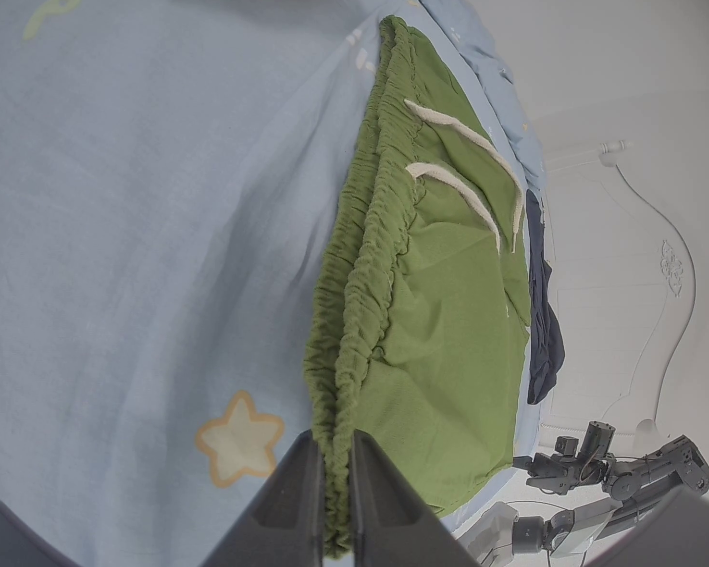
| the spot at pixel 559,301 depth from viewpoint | 85.8 centimeters |
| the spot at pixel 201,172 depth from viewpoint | 7.8 centimeters |
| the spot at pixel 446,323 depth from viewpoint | 13.7 centimeters |
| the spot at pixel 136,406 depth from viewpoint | 5.4 centimeters |
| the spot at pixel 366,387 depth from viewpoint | 9.6 centimeters |
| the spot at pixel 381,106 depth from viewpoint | 14.0 centimeters |
